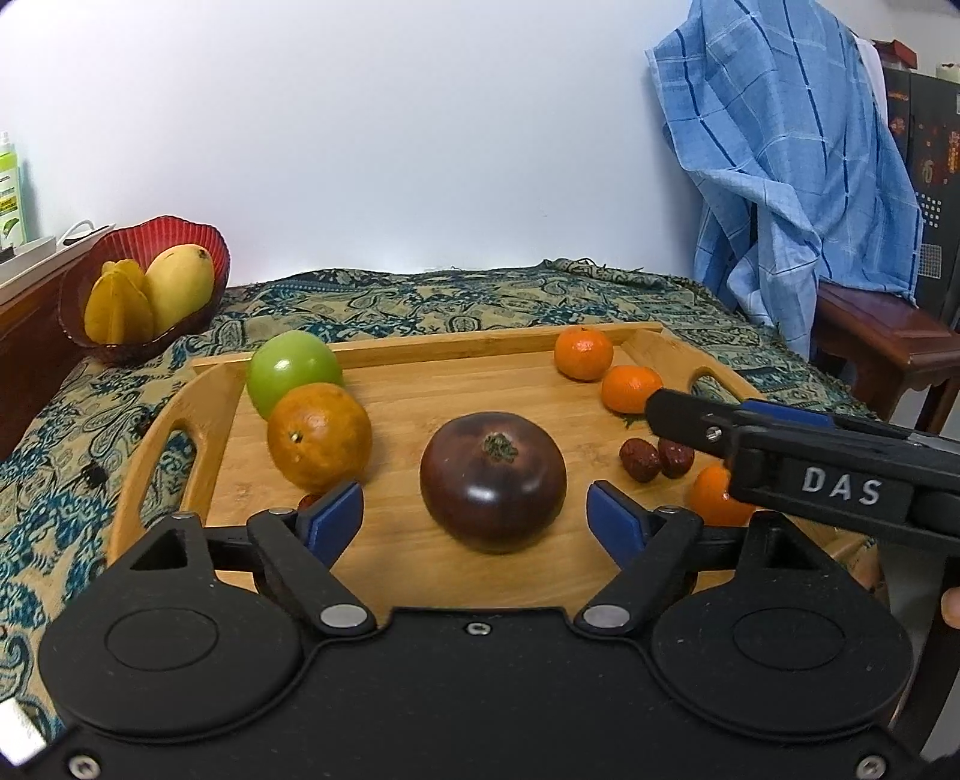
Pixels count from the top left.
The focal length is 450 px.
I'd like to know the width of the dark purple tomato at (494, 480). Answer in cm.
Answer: around 6.5 centimetres
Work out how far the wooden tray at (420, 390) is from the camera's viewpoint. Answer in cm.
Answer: around 29.9 centimetres
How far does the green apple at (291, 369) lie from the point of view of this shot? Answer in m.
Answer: around 0.233 metres
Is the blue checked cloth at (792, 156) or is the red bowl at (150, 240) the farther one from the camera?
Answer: the blue checked cloth
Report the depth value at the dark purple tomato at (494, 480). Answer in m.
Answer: around 0.178 metres
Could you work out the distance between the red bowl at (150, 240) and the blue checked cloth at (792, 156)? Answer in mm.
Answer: around 967 millimetres
